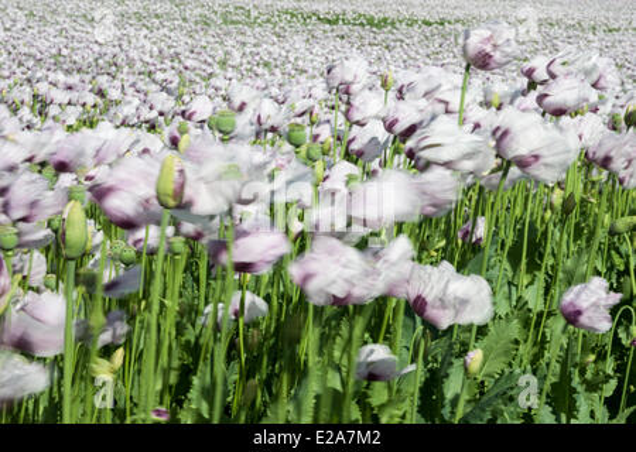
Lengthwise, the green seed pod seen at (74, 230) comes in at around 1.8 inches.
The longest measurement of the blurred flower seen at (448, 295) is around 3.2 inches.
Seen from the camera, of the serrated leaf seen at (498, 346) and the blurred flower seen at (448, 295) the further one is the serrated leaf.
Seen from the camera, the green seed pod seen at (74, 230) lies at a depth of 32.1 inches.
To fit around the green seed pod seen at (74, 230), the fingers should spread 0.8 inches.
